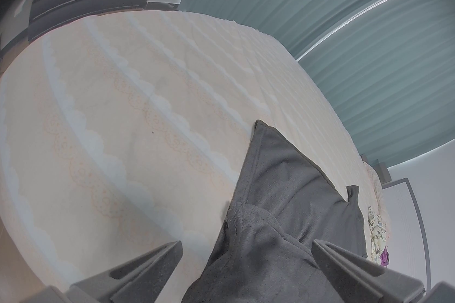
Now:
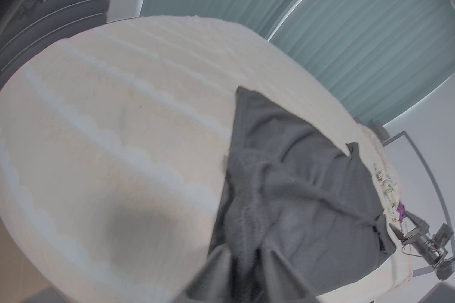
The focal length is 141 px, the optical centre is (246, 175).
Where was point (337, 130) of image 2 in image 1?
[341, 171]
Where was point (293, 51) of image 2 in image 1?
[319, 76]
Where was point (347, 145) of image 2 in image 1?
[348, 188]
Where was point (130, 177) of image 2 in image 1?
[133, 217]
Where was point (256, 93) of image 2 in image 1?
[274, 130]
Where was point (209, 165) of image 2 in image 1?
[210, 213]
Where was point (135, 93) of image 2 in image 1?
[150, 113]
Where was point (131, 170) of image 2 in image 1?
[134, 210]
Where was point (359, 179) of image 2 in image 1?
[350, 227]
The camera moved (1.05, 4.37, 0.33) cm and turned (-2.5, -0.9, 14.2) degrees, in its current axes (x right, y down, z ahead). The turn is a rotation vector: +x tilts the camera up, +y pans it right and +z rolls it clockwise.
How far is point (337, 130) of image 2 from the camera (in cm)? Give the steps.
Match in image 1: (341, 171)
Lens distortion: too large to triangulate
Estimated depth ≈ 44.4 cm
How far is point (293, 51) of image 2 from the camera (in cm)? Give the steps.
Match in image 1: (319, 76)
Lens distortion: too large to triangulate
Estimated depth ≈ 105.8 cm
